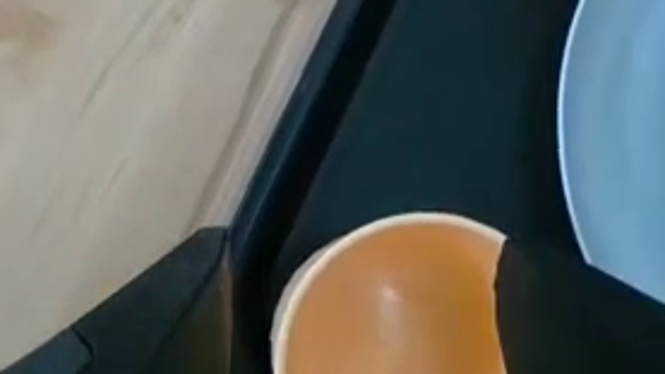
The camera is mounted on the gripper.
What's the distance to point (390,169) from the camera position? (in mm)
Roughly 340 mm
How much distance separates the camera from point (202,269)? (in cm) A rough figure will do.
Roughly 9 cm
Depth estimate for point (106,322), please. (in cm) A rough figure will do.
Roughly 8 cm
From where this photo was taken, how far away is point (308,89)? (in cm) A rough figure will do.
Roughly 33 cm
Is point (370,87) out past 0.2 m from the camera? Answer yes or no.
Yes
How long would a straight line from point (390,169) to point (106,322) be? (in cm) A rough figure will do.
Roughly 27 cm
